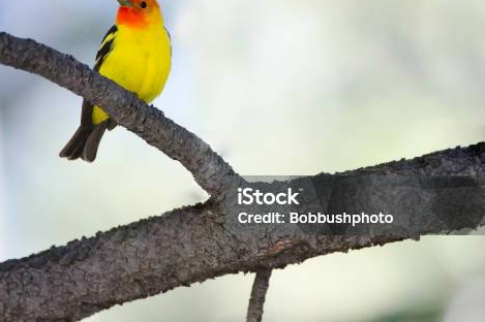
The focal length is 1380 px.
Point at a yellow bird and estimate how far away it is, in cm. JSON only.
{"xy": [125, 66], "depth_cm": 120.7}
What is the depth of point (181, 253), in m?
0.874
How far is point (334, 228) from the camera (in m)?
0.864
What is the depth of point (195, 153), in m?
0.866
